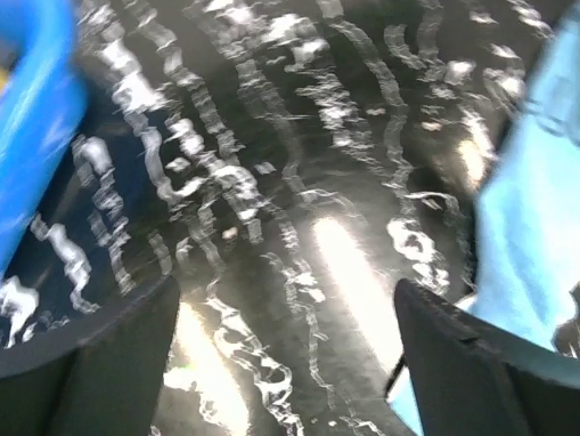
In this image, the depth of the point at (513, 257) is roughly 374 millimetres.
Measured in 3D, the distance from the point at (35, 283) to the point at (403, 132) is 318 millimetres.
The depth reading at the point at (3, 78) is 315 millimetres.
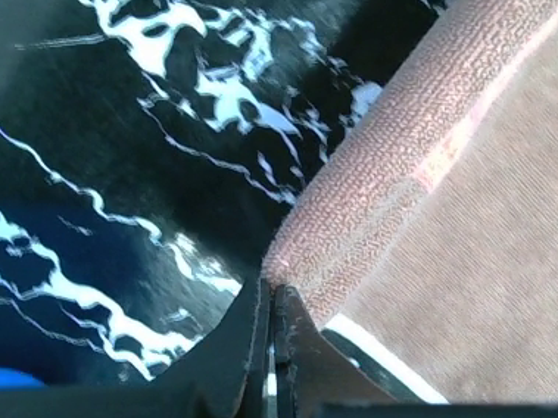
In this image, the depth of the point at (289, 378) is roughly 86 millimetres.
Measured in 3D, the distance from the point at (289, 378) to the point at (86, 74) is 157 millimetres.
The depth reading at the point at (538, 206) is 223 millimetres.
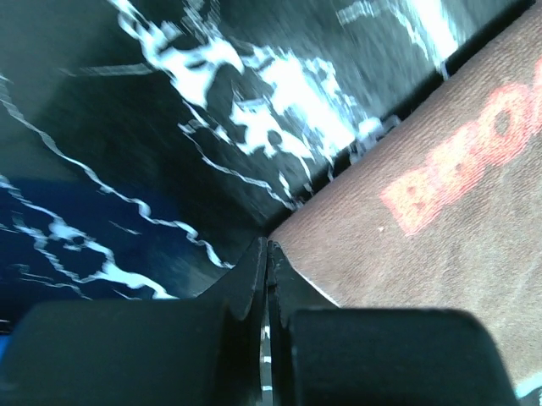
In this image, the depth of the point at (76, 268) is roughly 154 millimetres.
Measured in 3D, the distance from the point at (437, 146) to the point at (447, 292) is 88 millimetres.
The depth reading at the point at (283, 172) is 153 millimetres.
